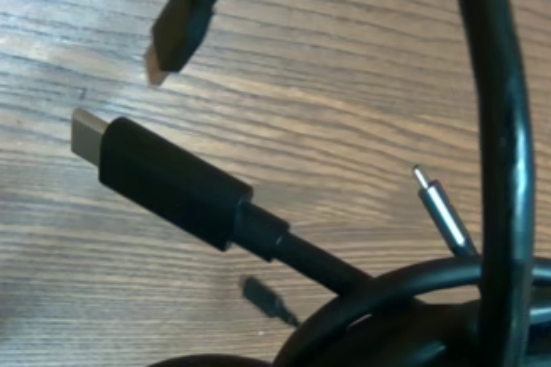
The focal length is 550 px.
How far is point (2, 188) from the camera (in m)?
0.25
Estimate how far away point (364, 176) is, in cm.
33.9
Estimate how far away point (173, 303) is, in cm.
29.7
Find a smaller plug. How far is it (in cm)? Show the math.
Pixel: (183, 27)
Edge pixels: (159, 18), (201, 40)
Size in pixels = sqrt((201 - 159)**2 + (40 - 18)**2) = 47 px
Real size ~ 2.2 cm
Depth = focal length * real size / size in pixels = 550 * 2.2 / 47 = 25.7 cm
